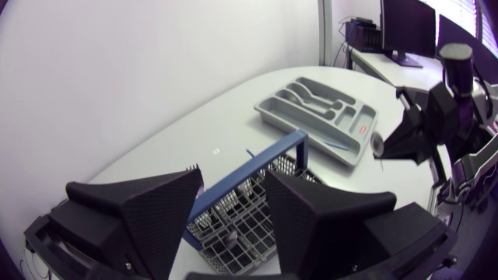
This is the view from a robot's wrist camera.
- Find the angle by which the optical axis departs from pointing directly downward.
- 45 degrees
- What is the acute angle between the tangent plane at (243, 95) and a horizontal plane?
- 0 degrees
